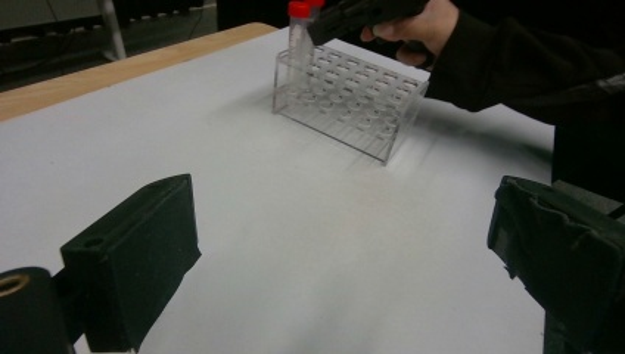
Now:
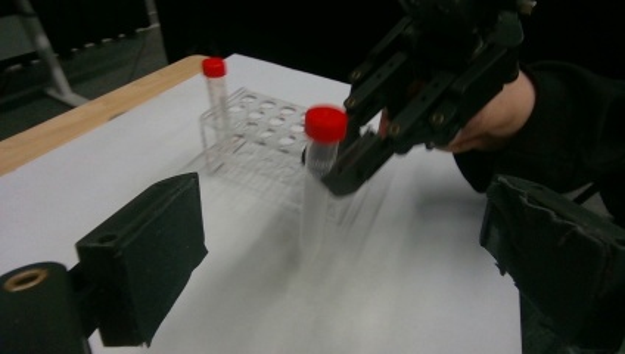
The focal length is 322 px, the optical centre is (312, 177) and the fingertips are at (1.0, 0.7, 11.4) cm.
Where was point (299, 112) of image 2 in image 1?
[363, 65]
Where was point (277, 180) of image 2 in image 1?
[338, 120]
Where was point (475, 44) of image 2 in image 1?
out of view
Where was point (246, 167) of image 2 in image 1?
[310, 106]
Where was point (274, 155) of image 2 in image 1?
[340, 94]
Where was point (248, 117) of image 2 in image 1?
[318, 62]
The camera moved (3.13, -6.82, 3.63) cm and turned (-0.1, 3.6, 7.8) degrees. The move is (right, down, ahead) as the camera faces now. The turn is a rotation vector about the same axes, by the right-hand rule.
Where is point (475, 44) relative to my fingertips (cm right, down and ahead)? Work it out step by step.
Same point in image 1: out of view, so can't triangulate
Depth ≈ 17.1 cm
Right of the camera = (x − centre x) × depth / focal length = (475 − 312) × 17.1 / 322 = 8.7 cm
Down from the camera = (y − centre y) × depth / focal length = (44 − 177) × 17.1 / 322 = -7.1 cm
From the fingertips = (right, down, depth) − fingertips = (8.7, -7.1, 17.1) − (1.0, 0.7, 11.4) = (7.7, -7.8, 5.7) cm
Between the fingers? no
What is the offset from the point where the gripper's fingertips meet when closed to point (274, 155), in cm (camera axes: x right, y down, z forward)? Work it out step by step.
Same point in image 1: (340, 94)
Lens distortion: small
With the camera's turn undone = (340, 94) rotated by (0.1, -3.6, -7.8) degrees = (308, 92)
Disparity in y = 92 − 155 = -63 px
Pixels from centre = 92 − 177 = -85 px
Depth = (focal length × move down − pixels from centre × move ahead) / disparity = (322 × (-6.82) − (-85) × 3.63) / (-63) = (-2196.04 − (-308.55)) / (-63) = -1887.49 / (-63) = 30.0 cm
Right of the camera = (x − centre x) × depth / focal length = (274 − 312) × 30.0 / 322 = -3.5 cm
Down from the camera = (y − centre y) × depth / focal length = (155 − 177) × 30.0 / 322 = -2.0 cm
From the fingertips = (right, down, depth) − fingertips = (-3.5, -2.0, 30.0) − (1.0, 0.7, 11.4) = (-4.5, -2.7, 18.6) cm
Between the fingers? no
